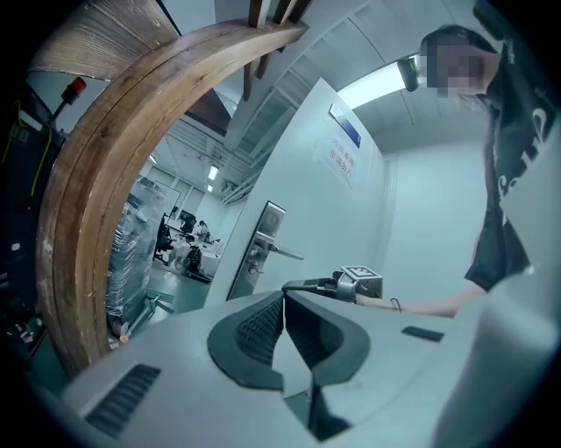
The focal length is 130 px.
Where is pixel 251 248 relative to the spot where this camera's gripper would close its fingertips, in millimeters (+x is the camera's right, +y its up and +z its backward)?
(-91, -13, -235)

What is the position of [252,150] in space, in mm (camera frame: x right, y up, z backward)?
(-570, 1441, -2334)

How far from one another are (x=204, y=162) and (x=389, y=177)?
4.193 metres

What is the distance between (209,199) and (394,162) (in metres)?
4.241

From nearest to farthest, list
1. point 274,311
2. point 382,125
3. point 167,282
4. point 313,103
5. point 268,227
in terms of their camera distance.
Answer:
point 274,311 → point 268,227 → point 313,103 → point 382,125 → point 167,282

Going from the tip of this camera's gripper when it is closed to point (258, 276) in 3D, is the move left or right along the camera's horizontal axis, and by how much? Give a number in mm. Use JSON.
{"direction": "left", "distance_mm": 77}

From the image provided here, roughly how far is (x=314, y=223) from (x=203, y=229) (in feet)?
13.753

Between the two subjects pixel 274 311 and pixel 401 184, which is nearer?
pixel 274 311

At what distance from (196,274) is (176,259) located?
0.529 m

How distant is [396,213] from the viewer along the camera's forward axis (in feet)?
2.560

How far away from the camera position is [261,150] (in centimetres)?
225.7

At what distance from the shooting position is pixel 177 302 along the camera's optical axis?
113.5 centimetres

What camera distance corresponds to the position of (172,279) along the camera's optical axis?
62.43 inches

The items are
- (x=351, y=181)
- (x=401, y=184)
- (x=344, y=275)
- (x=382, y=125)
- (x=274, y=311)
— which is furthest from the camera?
(x=382, y=125)

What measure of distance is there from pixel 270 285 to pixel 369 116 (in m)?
1.806

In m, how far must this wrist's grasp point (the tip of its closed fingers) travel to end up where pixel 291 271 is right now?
0.330

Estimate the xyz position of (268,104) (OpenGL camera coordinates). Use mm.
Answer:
(-178, 1566, -1372)

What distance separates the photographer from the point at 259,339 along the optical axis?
0.232 feet

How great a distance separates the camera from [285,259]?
40.8 centimetres

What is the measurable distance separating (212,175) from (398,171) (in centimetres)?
413.5

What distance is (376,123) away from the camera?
1.075m

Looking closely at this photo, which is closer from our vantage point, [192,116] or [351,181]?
[351,181]

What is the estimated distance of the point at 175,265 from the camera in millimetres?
2094

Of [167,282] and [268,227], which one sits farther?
[167,282]

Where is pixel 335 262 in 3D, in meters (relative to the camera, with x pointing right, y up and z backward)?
(0.232, -0.167, -0.545)

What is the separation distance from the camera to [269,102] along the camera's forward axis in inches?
52.81

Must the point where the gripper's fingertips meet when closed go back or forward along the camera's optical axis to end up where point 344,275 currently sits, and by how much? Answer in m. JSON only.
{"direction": "forward", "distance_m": 0.124}
